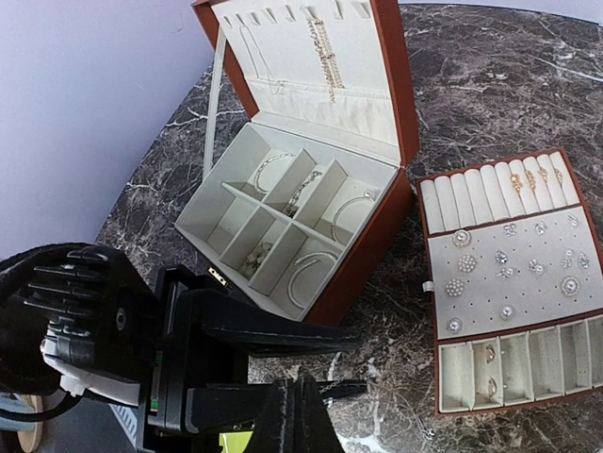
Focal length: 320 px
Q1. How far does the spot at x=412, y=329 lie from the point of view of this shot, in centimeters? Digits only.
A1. 26.0

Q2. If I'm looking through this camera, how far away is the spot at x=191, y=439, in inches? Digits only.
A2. 5.4

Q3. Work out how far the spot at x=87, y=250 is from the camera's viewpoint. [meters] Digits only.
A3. 0.076

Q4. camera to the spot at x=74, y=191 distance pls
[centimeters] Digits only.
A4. 62.2

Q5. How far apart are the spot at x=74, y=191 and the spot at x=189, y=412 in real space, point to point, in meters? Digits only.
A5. 0.700

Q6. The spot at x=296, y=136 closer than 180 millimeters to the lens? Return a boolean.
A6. false

